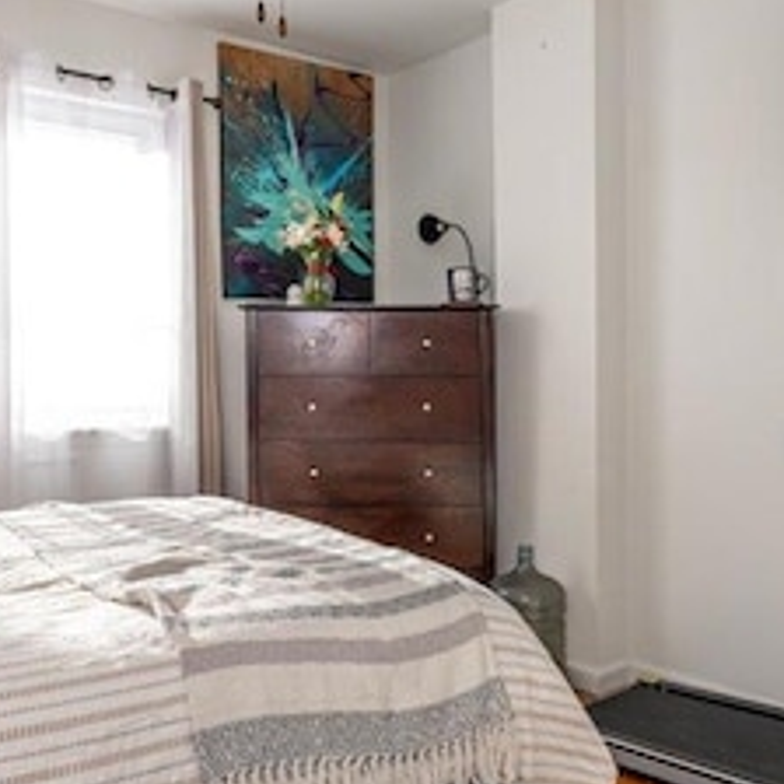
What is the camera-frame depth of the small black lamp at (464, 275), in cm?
359.6
